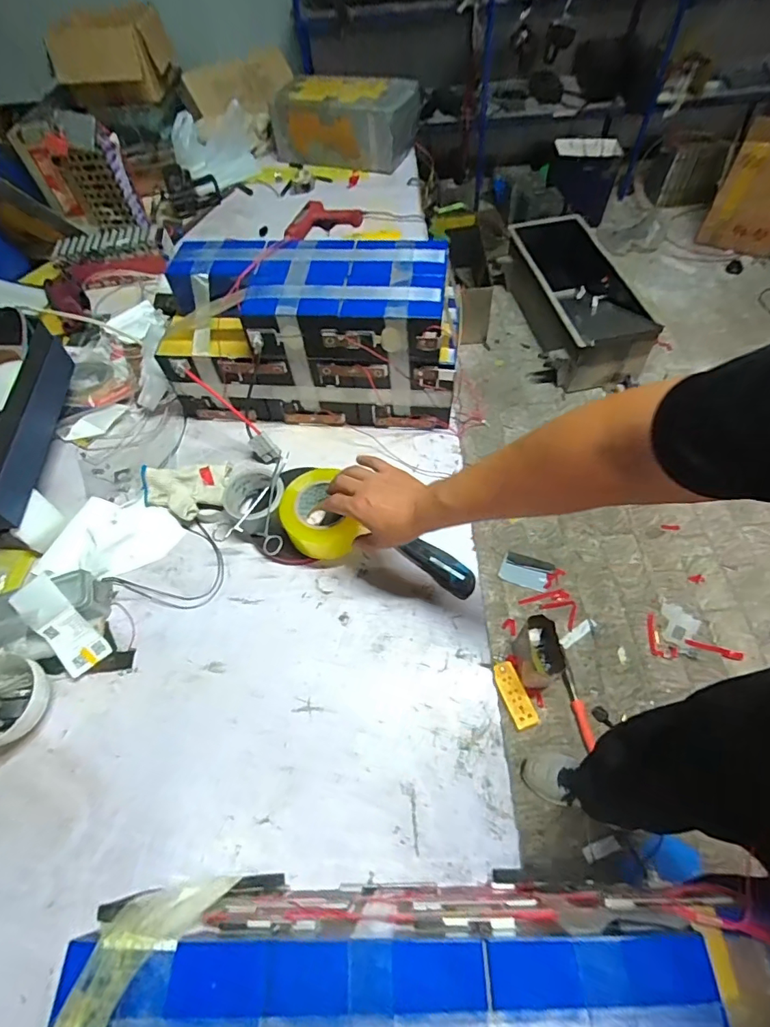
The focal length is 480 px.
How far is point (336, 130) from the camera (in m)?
1.308
